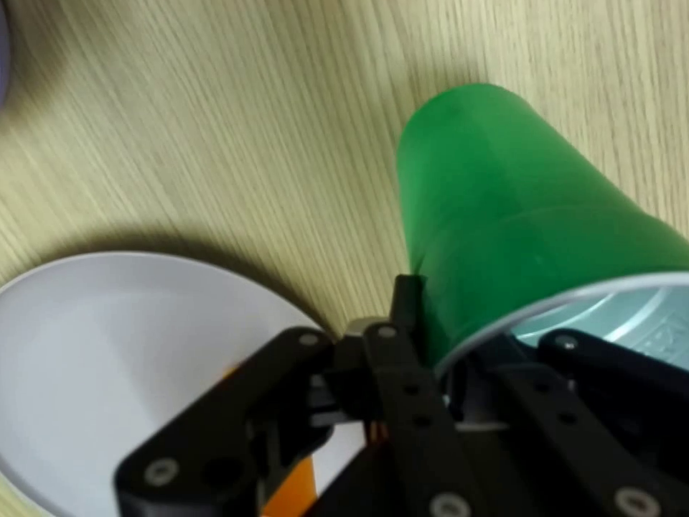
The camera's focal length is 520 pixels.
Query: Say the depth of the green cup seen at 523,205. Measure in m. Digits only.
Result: 0.141
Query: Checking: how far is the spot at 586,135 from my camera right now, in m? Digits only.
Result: 0.255
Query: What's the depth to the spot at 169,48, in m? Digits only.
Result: 0.237
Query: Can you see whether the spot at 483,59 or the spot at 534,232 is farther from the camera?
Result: spot at 483,59
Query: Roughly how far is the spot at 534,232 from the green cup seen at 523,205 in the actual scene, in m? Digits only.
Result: 0.013
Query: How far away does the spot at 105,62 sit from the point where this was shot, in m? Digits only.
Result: 0.241
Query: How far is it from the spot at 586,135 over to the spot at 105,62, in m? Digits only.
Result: 0.231
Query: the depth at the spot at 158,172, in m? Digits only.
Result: 0.266
